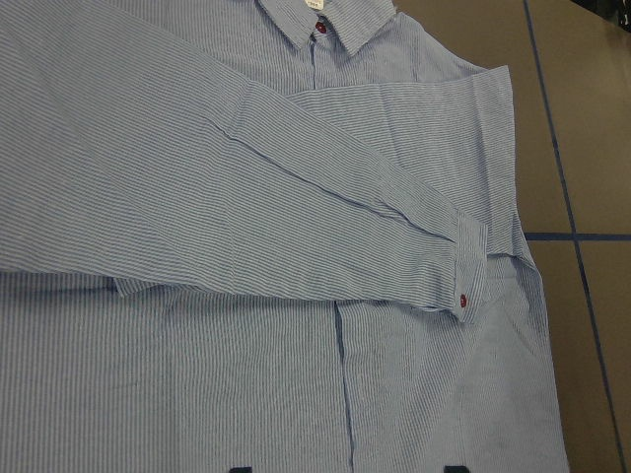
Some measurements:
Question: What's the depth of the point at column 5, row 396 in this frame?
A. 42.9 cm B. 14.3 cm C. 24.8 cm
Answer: C

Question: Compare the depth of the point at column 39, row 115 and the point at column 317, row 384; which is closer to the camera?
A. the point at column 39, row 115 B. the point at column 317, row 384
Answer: A

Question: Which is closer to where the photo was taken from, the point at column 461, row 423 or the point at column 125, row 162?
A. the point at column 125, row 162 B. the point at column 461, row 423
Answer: A

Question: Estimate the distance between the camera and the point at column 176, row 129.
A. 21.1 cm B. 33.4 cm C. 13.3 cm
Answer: B

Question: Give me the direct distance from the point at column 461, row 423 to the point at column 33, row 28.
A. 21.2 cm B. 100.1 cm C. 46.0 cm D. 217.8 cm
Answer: C

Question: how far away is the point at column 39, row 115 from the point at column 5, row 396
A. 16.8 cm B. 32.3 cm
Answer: A

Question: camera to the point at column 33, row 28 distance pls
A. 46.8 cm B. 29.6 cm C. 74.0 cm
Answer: B

